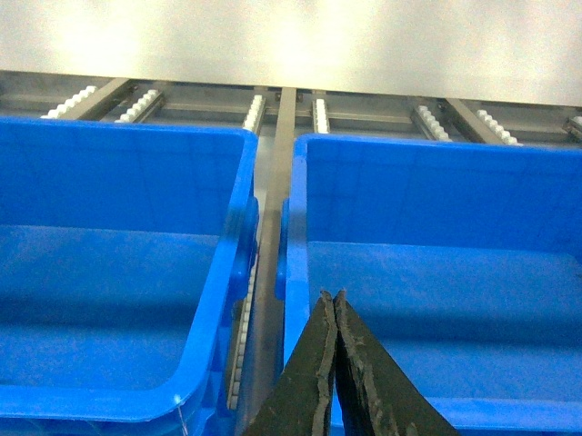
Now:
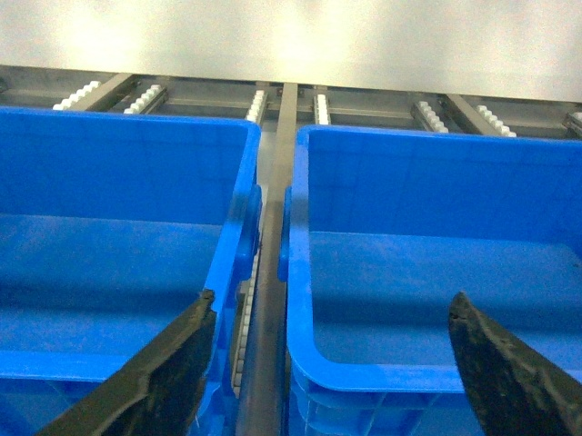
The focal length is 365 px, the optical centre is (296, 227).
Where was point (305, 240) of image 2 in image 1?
[302, 258]
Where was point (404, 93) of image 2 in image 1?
[403, 97]
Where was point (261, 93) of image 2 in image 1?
[259, 97]
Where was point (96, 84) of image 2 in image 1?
[93, 88]
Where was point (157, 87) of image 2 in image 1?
[154, 92]
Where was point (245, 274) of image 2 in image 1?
[241, 293]
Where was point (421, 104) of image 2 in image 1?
[421, 108]
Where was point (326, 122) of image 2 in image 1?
[324, 127]
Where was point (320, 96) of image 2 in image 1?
[319, 101]
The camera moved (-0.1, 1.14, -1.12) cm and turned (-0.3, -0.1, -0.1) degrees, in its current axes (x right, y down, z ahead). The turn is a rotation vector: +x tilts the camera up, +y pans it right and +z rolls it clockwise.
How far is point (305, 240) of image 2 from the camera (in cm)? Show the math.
Same point in image 1: (302, 258)
Lens distortion: small
Without the rotation = (302, 258) rotated by (0.3, 0.1, 0.1) degrees = (303, 256)
Shift in y = 256 - 240 = 16 px
Pixels from centre = 256 - 227 = 29 px
Depth = (focal length * move down - pixels from centre * move ahead) / shift = (365 * 1.14 - 29 * (-1.12)) / 16 = (416.1 - (-32.48)) / 16 = 448.58 / 16 = 28.0 cm
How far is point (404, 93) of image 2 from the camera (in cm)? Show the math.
Same point in image 1: (403, 97)
Lens distortion: small
Without the rotation = (403, 97) rotated by (0.3, 0.1, 0.1) degrees = (404, 95)
Shift in y = 95 - 93 = 2 px, too small to triangulate
Depth by eye ~ 102.7 cm
